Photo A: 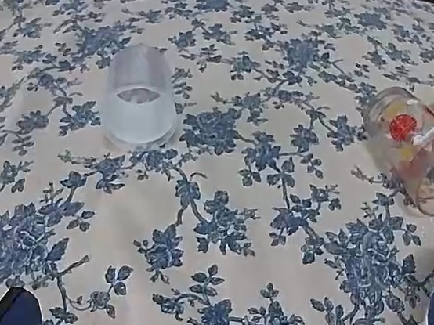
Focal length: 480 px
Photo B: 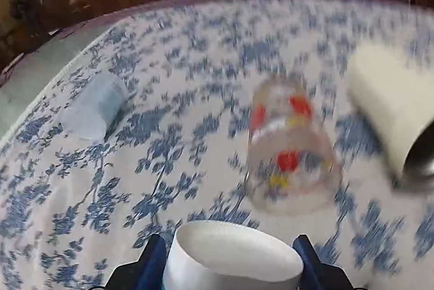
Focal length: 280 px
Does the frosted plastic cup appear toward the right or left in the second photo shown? right
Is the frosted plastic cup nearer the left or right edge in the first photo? left
